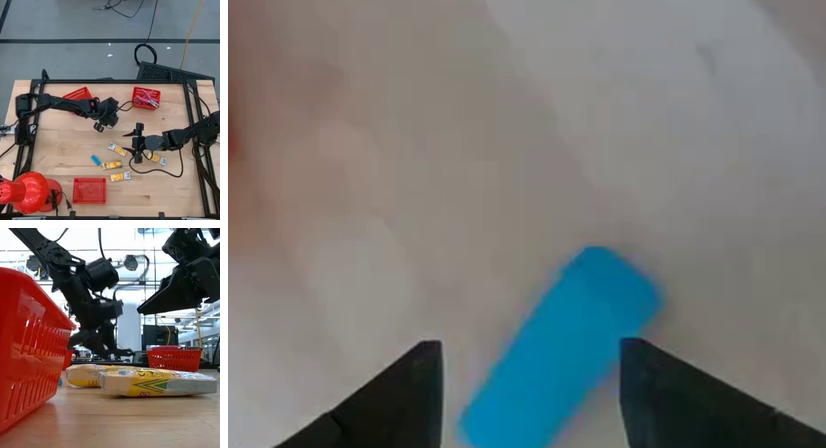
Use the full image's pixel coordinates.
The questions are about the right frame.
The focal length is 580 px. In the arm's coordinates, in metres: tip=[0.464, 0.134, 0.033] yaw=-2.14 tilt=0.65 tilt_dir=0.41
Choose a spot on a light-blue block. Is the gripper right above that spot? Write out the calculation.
Light-blue block: pixel (560, 360)
Where the gripper would land: (569, 347)
Gap right in the picture: about -0.001 m
Gap up in the picture: about -0.003 m
Picture right, in the arm's axes = (cos(yaw), sin(yaw)) = (cos(-2.14), sin(-2.14)) = (-0.539, -0.842)
Picture up, in the arm's axes = (-sin(yaw), cos(yaw)) = (0.842, -0.539)
Move = gap right * picture right + gap up * picture up = -0.001 * (-0.539, -0.842) + (-0.003) * (0.842, -0.539) = (-0.002, 0.002) m
Goal = tip + move = (0.464, 0.134) + (-0.002, 0.002) = (0.462, 0.136) m
Distance to move = sqrt((-0.002)^2 + 0.002^2) = 0.003 m
Lined up (within 0.02 m)? 0.003 < 0.02, so yes
